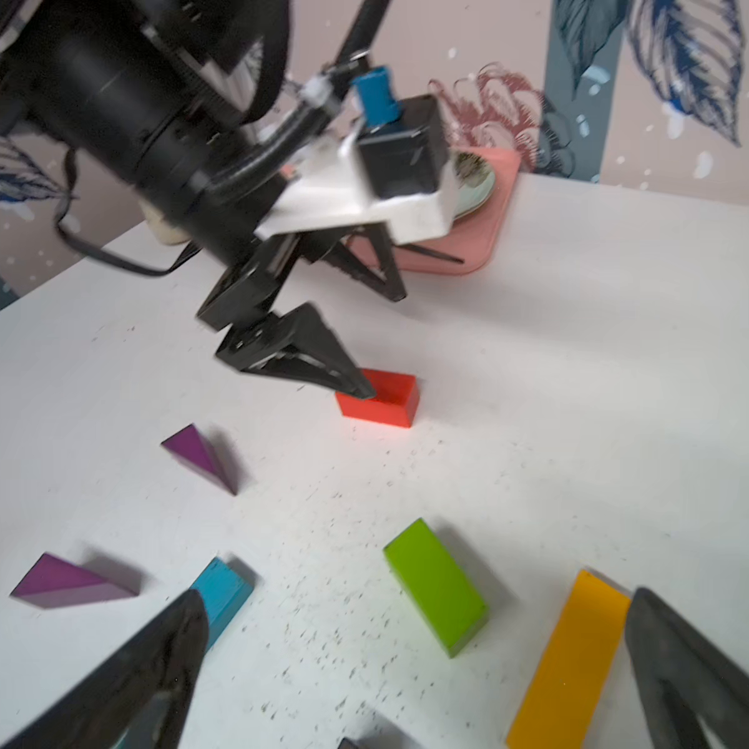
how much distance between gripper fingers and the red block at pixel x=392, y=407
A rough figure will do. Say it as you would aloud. twenty-three centimetres
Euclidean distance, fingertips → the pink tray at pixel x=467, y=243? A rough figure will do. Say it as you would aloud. forty-three centimetres
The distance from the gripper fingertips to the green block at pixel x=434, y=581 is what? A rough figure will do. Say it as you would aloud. fifteen centimetres
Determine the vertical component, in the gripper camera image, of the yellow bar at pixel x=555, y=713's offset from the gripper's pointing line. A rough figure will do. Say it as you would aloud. fourteen centimetres down
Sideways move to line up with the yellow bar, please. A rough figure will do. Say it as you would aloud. seven centimetres to the right
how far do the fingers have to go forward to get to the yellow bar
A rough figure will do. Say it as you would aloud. five centimetres
